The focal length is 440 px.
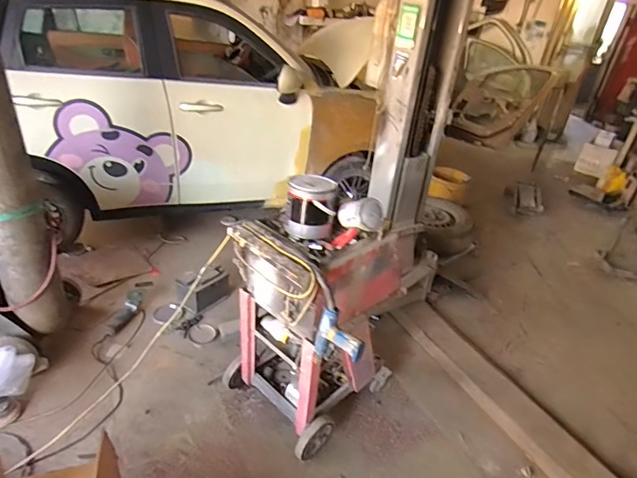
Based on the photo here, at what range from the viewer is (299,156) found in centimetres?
285.5

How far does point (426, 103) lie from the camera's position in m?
2.127

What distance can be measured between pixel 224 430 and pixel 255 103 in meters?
1.804

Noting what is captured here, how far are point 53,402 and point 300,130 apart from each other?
1.939 m

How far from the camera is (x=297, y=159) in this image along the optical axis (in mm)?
2861

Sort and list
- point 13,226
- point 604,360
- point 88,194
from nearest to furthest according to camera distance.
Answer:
point 13,226 → point 604,360 → point 88,194

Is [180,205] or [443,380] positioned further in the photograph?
[180,205]

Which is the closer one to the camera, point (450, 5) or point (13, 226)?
point (13, 226)

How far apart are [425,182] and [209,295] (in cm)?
130.7

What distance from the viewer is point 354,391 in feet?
6.027

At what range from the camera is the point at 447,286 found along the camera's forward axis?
2.673m

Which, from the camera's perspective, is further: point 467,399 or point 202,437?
point 467,399

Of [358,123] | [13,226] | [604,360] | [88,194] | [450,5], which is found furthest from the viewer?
[358,123]

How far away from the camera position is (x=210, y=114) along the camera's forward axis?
254.7 cm

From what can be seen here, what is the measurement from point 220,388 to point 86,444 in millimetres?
541

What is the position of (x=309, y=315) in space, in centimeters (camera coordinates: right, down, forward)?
(-2.8, 23.1, 133.3)

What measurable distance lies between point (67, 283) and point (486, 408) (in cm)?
210.9

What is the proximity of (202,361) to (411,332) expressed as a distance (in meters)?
1.075

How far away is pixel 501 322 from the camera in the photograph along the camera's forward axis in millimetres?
2492

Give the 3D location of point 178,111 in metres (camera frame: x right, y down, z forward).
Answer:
(-0.786, -0.717, 2.463)

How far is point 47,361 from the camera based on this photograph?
1940mm

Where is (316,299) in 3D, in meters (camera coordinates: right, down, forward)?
(-0.006, 0.177, 1.290)

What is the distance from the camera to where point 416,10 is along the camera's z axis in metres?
1.887
